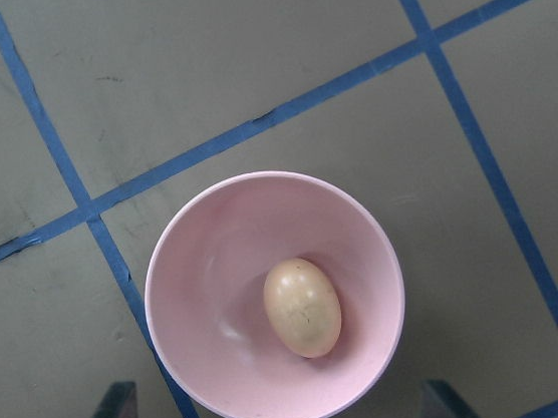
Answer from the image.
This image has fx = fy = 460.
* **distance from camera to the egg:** 0.26 metres
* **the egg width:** 0.04 metres
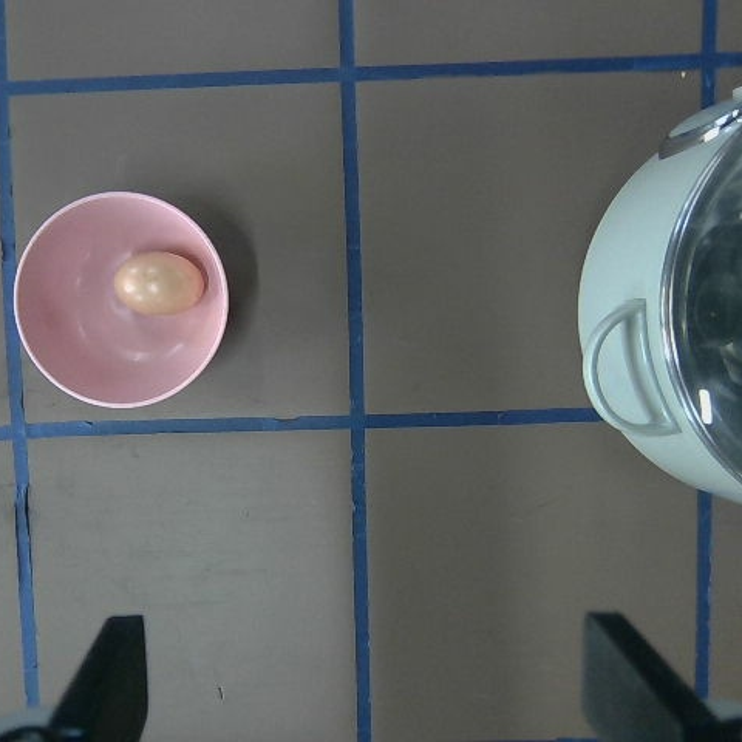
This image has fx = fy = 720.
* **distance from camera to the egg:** 0.46 metres
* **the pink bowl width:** 0.13 metres
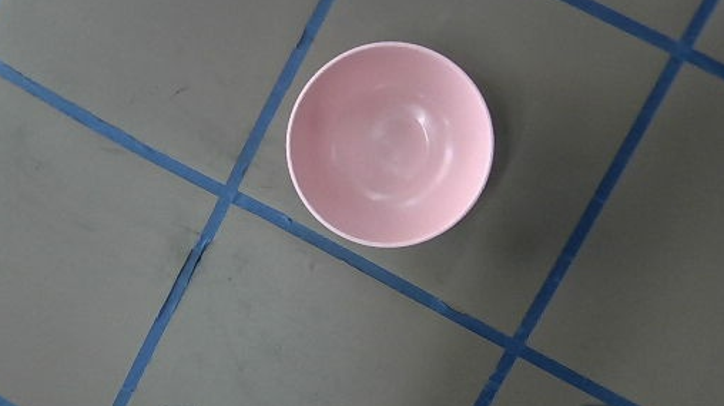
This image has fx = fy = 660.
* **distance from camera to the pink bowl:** 0.48 metres
